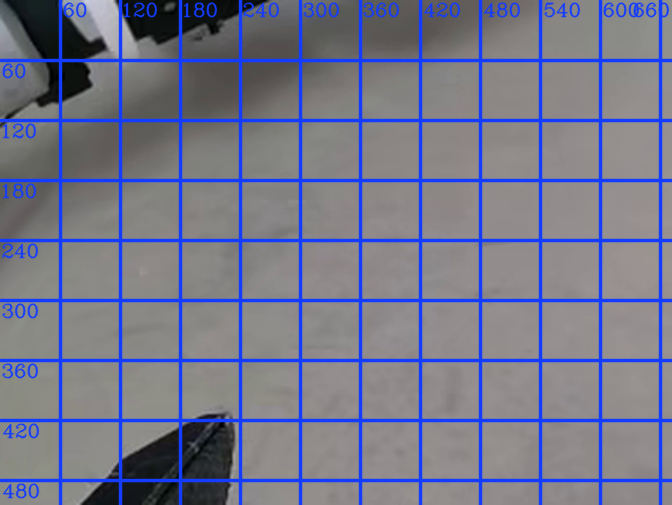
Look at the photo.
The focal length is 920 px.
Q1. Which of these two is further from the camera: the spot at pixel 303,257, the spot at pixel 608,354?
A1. The spot at pixel 303,257.

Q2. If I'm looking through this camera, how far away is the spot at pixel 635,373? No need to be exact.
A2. Roughly 26cm.

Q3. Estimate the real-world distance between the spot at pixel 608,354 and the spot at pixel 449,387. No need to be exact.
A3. Roughly 5cm.

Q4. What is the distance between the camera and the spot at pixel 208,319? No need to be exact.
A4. Roughly 33cm.

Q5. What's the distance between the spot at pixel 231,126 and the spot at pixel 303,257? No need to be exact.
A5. Roughly 9cm.

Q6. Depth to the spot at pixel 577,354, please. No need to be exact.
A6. Roughly 27cm.

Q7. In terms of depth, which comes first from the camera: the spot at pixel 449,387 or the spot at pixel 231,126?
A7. The spot at pixel 449,387.

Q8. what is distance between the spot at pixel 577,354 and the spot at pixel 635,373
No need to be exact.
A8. Roughly 2cm.

